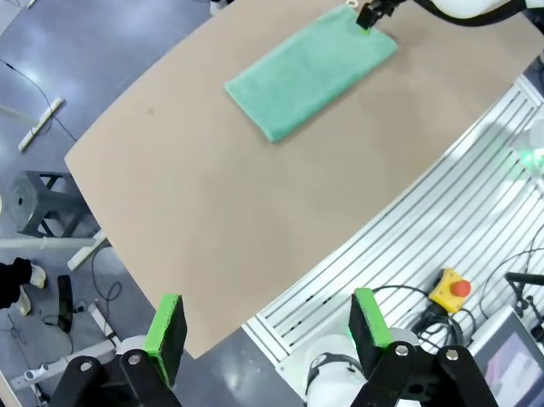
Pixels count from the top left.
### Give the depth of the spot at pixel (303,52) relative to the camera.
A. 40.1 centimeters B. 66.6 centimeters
B

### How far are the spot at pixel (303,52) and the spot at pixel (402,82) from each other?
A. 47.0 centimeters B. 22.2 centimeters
B

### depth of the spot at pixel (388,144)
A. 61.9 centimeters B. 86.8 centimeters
A

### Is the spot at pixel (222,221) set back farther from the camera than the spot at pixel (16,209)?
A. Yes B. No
B

